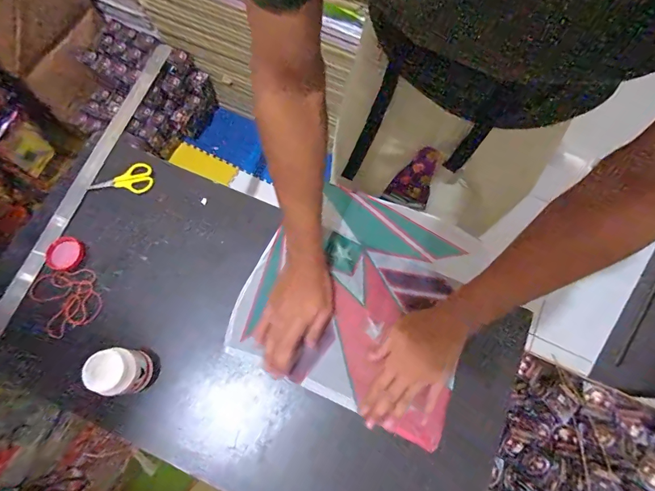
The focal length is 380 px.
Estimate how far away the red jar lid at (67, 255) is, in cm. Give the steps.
Edges: (45, 253), (85, 253)
True span ≈ 6.4 cm
Span in the image = 85 - 45 = 40 px
Depth = focal length × true span / span in the image = 380 × 6.4 / 40 = 60.8 cm
